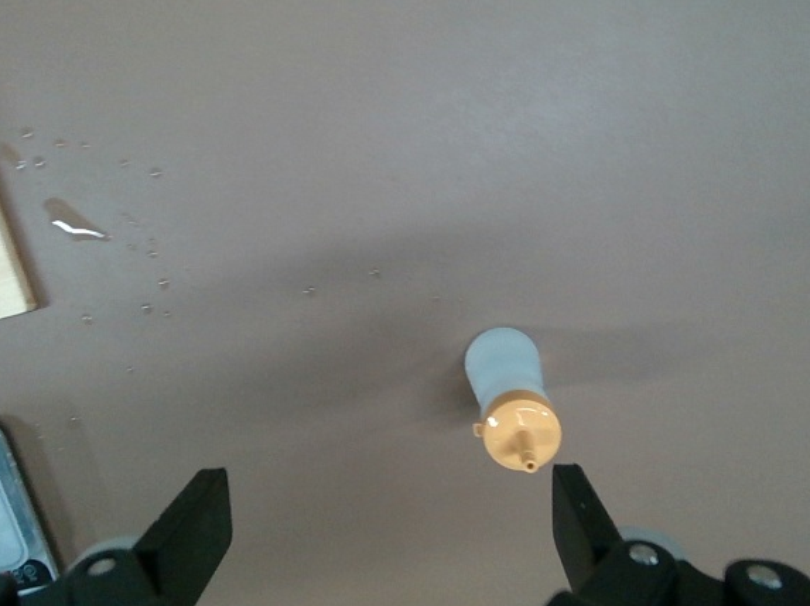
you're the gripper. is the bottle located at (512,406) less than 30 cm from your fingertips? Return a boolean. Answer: true
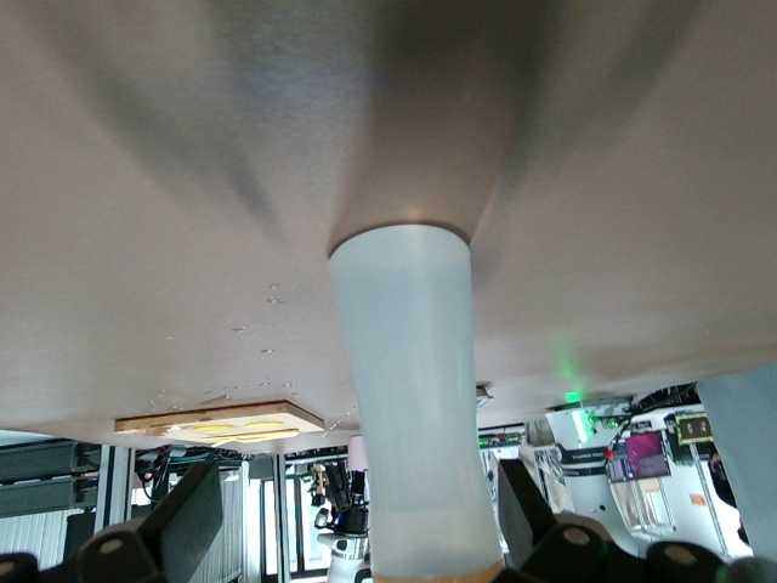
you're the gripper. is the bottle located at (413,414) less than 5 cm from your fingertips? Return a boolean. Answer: true
